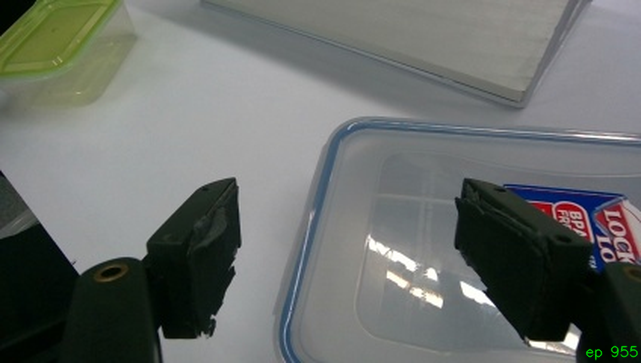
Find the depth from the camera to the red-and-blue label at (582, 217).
approx. 12.1cm
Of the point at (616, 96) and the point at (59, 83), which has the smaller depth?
the point at (616, 96)
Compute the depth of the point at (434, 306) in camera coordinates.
approx. 17.9cm
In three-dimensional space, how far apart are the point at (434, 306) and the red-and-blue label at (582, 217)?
approx. 8.8cm
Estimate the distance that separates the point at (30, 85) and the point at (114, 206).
approx. 22.9cm
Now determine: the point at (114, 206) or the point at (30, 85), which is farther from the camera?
the point at (30, 85)
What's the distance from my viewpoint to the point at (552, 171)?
approx. 21.4cm
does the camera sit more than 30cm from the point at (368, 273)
no
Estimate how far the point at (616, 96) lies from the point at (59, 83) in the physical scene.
approx. 51.7cm
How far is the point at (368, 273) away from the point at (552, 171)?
approx. 13.9cm
